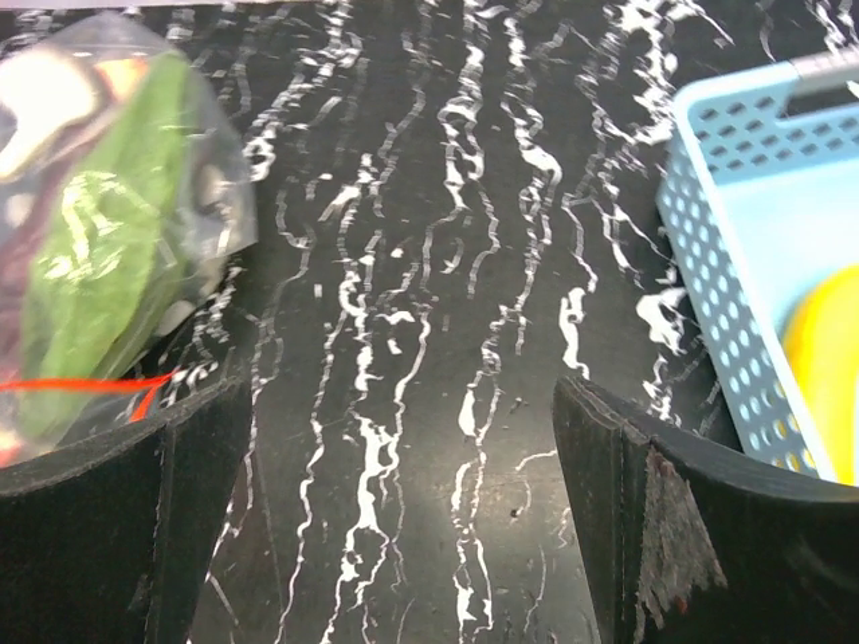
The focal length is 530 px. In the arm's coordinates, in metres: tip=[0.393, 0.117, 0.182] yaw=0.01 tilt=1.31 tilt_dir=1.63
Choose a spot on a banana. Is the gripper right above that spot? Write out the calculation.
Banana: pixel (822, 336)
Going straight down, the gripper lands at: (464, 474)
Offset right in the picture ≈ 0.188 m
Offset up in the picture ≈ 0.056 m
Picture right, in the arm's axes = (cos(yaw), sin(yaw)) = (cos(0.01), sin(0.01)) = (1.000, 0.010)
Picture up, in the arm's axes = (-sin(yaw), cos(yaw)) = (-0.010, 1.000)
Move = offset right × picture right + offset up × picture up = 0.188 × (1.000, 0.010) + 0.056 × (-0.010, 1.000) = (0.187, 0.058) m
New position = tip + move = (0.393, 0.117) + (0.187, 0.058) = (0.580, 0.175) m
Distance to move = √(0.187² + 0.058²) = 0.196 m
Lined up (within 0.02 m)? 0.196 ≥ 0.02, so no
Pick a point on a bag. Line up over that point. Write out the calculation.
Bag: pixel (126, 195)
Going straight down, the gripper lands at: (464, 474)
Offset right in the picture ≈ -0.184 m
Offset up in the picture ≈ 0.153 m
Picture right, in the arm's axes = (cos(yaw), sin(yaw)) = (cos(0.01), sin(0.01)) = (1.000, 0.010)
Picture up, in the arm's axes = (-sin(yaw), cos(yaw)) = (-0.010, 1.000)
Move = offset right × picture right + offset up × picture up = -0.184 × (1.000, 0.010) + 0.153 × (-0.010, 1.000) = (-0.186, 0.151) m
New position = tip + move = (0.393, 0.117) + (-0.186, 0.151) = (0.207, 0.268) m
Distance to move = √((-0.186)² + 0.151²) = 0.240 m
Lined up already (within 0.02 m)? 0.240 ≥ 0.02, so no
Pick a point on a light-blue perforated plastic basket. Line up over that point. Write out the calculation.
Light-blue perforated plastic basket: pixel (759, 191)
Going straight down, the gripper lands at: (464, 474)
Offset right in the picture ≈ 0.196 m
Offset up in the picture ≈ 0.167 m
Picture right, in the arm's axes = (cos(yaw), sin(yaw)) = (cos(0.01), sin(0.01)) = (1.000, 0.010)
Picture up, in the arm's axes = (-sin(yaw), cos(yaw)) = (-0.010, 1.000)
Move = offset right × picture right + offset up × picture up = 0.196 × (1.000, 0.010) + 0.167 × (-0.010, 1.000) = (0.194, 0.169) m
New position = tip + move = (0.393, 0.117) + (0.194, 0.169) = (0.587, 0.286) m
Distance to move = √(0.194² + 0.169²) = 0.257 m
Lined up already (within 0.02 m)? 0.257 ≥ 0.02, so no
